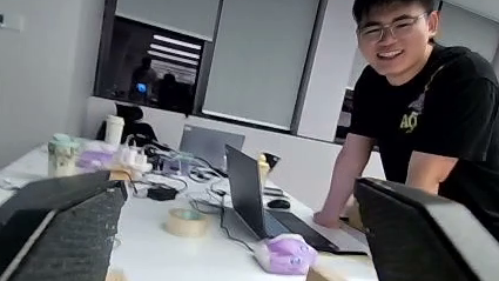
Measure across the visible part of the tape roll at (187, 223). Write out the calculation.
Physical size ≈ 10.4 cm
Opposite edges: (166, 222), (207, 222)
Size in pixels = 207 - 166 = 41 px
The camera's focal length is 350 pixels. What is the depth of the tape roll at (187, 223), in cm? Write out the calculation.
Depth = focal length * physical size / size in pixels = 350 * 10.4 / 41 = 88.8 cm
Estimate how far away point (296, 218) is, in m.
1.243
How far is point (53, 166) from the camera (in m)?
1.061
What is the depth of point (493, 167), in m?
0.971
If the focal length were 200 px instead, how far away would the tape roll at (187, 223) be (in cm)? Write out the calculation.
Depth = focal length * physical size / size in pixels = 200 * 10.4 / 41 = 50.7 cm
